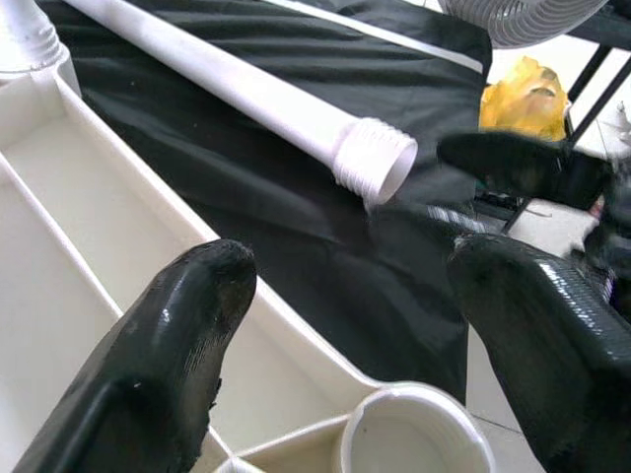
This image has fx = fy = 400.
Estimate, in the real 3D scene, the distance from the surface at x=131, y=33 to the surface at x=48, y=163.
165 mm.

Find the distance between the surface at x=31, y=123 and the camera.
262 mm.

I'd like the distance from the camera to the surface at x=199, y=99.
342 mm.

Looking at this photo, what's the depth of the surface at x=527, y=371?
71 mm.

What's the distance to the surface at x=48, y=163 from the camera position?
251 mm.

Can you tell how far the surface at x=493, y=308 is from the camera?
80 mm.

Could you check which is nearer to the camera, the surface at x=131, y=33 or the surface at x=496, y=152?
The surface at x=496, y=152.

